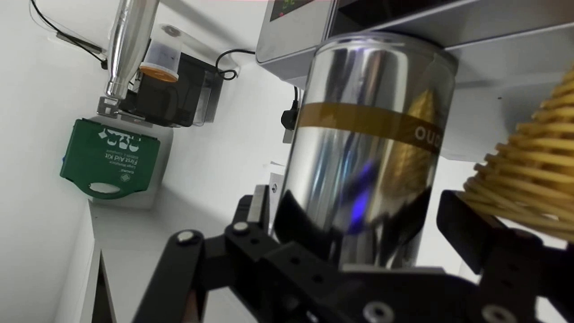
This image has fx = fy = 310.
What's the additional depth of point x=106, y=70 compared with the can at x=368, y=148? Answer: Depth difference is 1338 mm.
Please tell me the depth of point x=412, y=290 as seen from the camera. Answer: I'd say 84 mm.
does the camera sit more than 600 mm from point x=40, y=198 Answer: Yes
Could you estimate how far point x=496, y=114 is from the camera? Answer: About 187 mm.
distance from the can at x=368, y=148 to point x=496, y=114? Answer: approx 113 mm
how far away is point x=315, y=193 from the camera in this shot Answer: About 136 mm.
Looking at this photo, would you say point x=239, y=164 is nearer to the camera than point x=537, y=99? Answer: No
